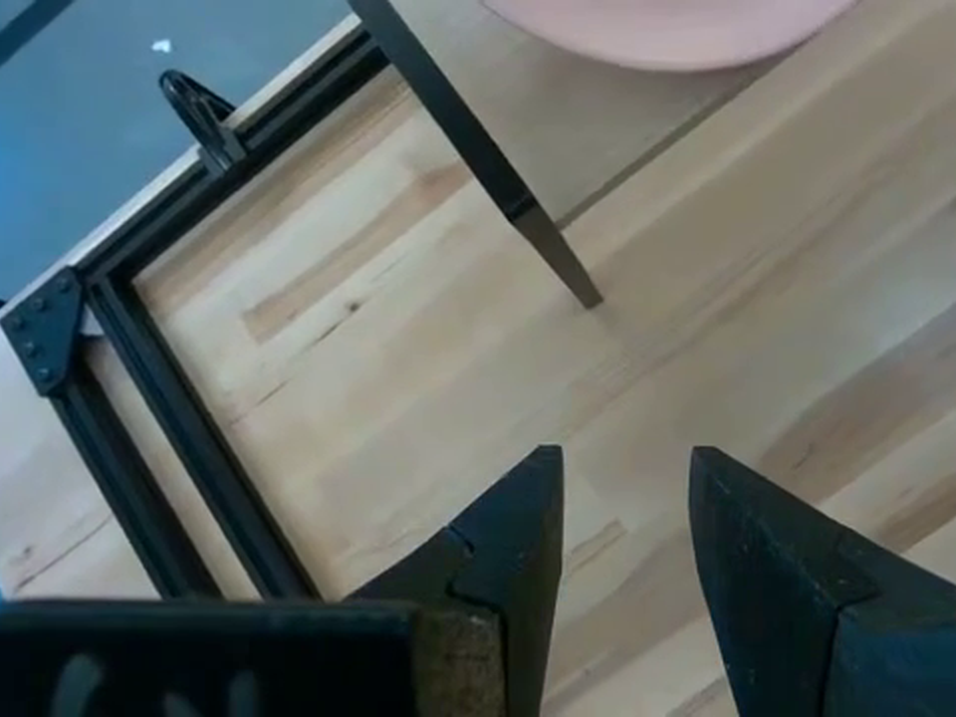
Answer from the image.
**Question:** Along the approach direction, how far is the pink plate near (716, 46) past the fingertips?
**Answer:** 13.6 cm

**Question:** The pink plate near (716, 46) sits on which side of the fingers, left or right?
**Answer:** right

